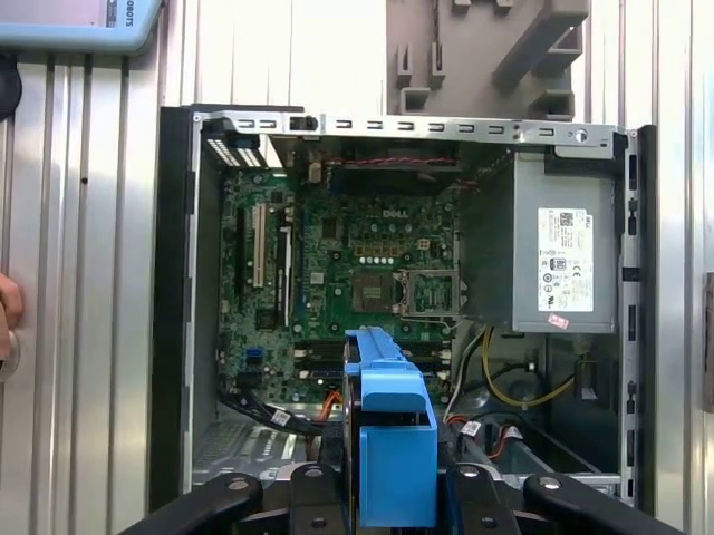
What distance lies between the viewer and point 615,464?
32.7 centimetres

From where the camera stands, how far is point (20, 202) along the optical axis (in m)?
0.47

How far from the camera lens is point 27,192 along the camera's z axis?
0.47 metres

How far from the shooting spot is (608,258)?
332 millimetres

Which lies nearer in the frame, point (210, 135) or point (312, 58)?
point (210, 135)

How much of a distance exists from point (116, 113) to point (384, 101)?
295mm

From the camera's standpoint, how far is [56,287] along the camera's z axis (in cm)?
47.2

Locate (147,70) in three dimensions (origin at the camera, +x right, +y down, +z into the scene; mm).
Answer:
(-229, -225, 483)

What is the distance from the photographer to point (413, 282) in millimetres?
464

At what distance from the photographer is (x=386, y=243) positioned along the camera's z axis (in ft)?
1.54

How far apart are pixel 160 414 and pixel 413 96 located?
1.226ft

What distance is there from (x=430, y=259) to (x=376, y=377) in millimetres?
353

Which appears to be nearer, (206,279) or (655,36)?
(206,279)

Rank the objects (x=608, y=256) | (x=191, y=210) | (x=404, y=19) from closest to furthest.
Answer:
(x=191, y=210)
(x=608, y=256)
(x=404, y=19)

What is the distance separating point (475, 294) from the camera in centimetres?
41.5

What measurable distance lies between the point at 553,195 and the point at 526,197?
0.02 meters

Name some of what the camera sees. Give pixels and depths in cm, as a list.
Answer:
- disk (391, 436): 11.8 cm

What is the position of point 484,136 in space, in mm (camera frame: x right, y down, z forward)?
(94, -100, 319)
